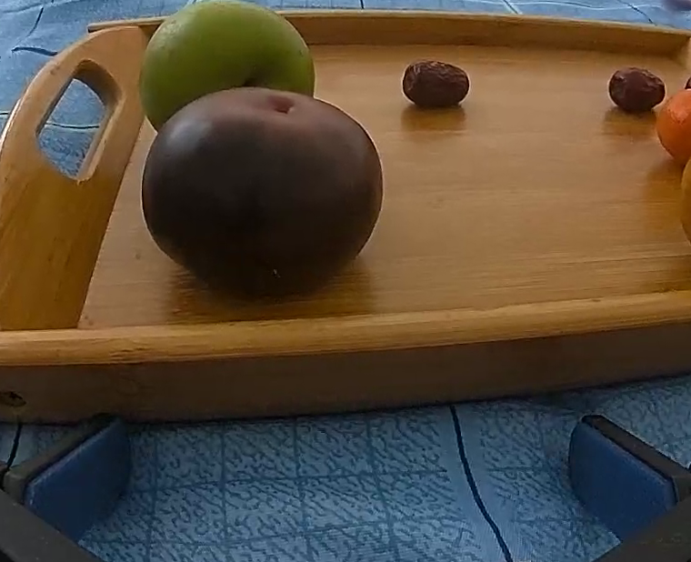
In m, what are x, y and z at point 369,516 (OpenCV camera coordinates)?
(0.005, 0.049, 0.136)

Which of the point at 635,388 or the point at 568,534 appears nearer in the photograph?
the point at 568,534

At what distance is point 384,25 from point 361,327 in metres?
0.25

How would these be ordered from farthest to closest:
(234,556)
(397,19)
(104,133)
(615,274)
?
(397,19), (104,133), (615,274), (234,556)

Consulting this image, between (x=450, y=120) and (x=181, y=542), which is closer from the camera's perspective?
(x=181, y=542)

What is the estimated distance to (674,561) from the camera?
0.07 m

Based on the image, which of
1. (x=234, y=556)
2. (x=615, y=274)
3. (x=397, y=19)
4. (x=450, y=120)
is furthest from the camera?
(x=397, y=19)

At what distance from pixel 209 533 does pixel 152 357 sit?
0.129ft

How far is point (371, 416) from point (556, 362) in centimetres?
4.7

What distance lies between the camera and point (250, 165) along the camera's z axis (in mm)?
162

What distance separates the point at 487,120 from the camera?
0.28 meters

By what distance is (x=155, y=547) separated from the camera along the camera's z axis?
0.425 feet

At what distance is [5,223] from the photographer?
0.17m

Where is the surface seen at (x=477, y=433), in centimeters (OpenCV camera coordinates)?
(3.1, 3.6, 15.5)

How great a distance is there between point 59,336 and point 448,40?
0.928 feet

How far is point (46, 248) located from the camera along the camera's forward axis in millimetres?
180

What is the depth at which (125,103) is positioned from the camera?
0.885 ft

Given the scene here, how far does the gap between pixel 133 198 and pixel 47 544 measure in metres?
0.17

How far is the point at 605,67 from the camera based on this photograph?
343mm

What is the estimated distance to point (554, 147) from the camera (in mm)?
261

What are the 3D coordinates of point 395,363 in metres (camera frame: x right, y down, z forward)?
(0.011, 0.018, 0.151)

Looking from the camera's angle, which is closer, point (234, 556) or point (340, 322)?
point (234, 556)

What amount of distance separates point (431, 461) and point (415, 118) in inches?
6.71
